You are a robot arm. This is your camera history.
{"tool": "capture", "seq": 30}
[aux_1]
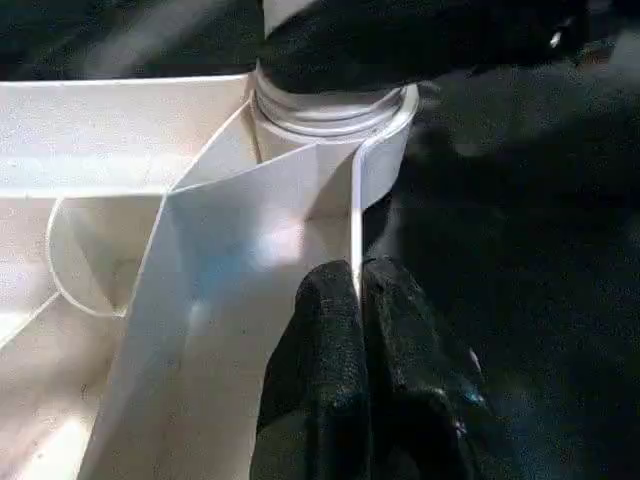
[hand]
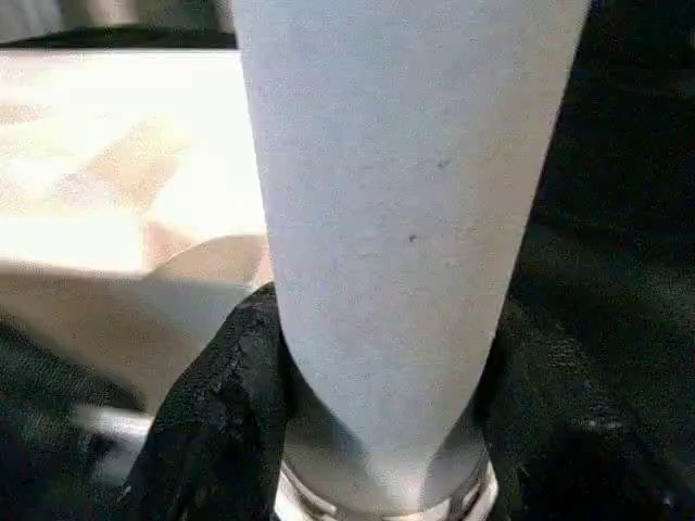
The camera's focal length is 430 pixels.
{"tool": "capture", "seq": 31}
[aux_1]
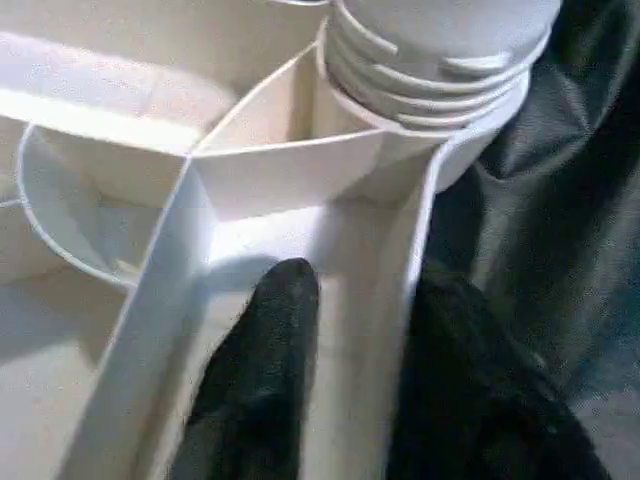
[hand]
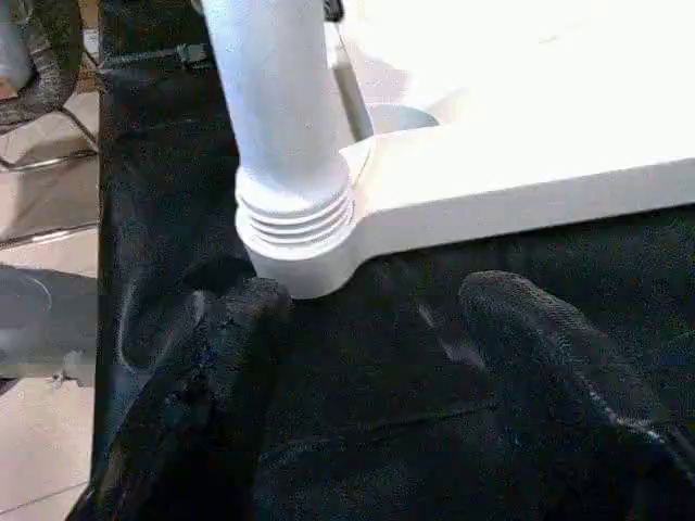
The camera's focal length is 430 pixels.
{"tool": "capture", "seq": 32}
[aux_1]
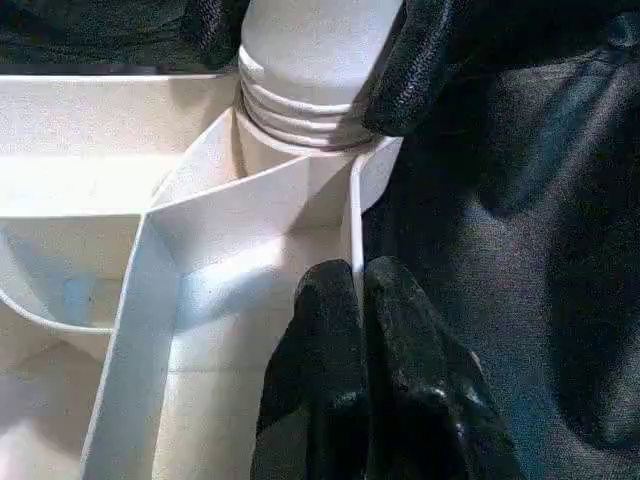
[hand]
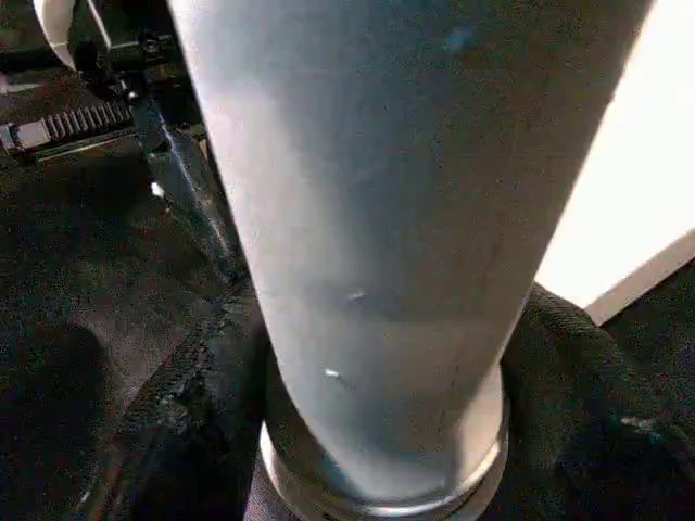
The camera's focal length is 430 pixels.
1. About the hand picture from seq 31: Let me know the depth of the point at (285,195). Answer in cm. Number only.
17.6
